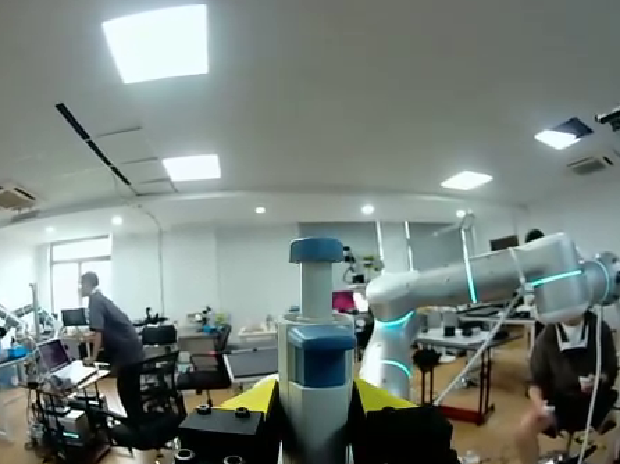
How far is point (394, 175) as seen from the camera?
12.797ft

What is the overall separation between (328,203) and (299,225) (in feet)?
3.786

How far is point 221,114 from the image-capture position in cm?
221.9

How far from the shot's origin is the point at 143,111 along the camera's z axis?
1901mm

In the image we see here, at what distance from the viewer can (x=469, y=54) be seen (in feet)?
5.080

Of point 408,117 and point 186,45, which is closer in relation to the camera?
point 186,45

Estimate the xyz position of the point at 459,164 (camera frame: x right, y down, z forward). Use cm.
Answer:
(194.0, -93.9, 346.8)

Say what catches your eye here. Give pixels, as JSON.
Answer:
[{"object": "pipette", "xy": [314, 450]}]

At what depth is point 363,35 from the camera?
149.6cm

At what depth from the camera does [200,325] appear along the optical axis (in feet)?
12.744

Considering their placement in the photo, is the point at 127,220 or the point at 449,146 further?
the point at 127,220

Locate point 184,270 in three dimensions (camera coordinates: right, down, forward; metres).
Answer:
(-2.222, 0.628, 4.854)

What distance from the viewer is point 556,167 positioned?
3.203m

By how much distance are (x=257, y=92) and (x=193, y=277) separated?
3.756 meters

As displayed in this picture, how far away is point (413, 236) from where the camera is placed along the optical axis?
618.9 centimetres

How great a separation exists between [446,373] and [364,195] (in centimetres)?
282.1

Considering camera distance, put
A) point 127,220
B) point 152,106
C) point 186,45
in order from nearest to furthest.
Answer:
1. point 186,45
2. point 152,106
3. point 127,220

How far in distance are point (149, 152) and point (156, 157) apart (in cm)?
14.3
